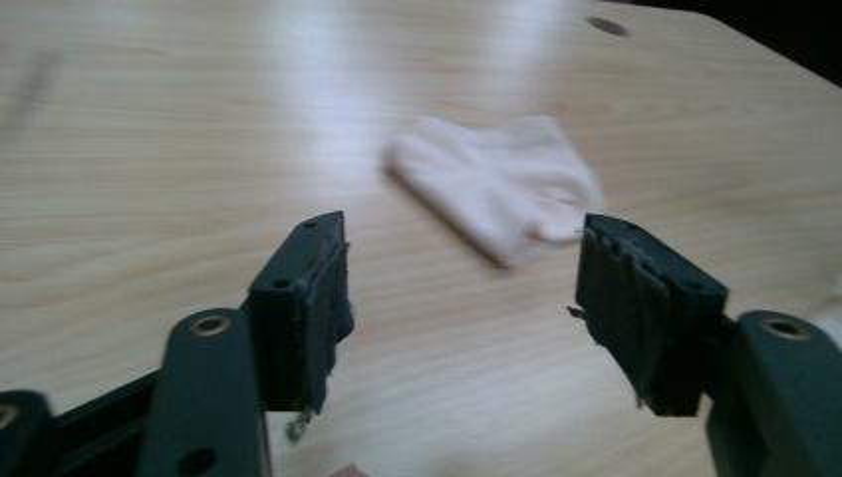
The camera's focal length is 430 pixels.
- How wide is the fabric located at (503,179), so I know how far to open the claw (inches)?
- Approximately 3.5 inches.
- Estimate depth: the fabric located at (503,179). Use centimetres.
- Approximately 20.9 centimetres.
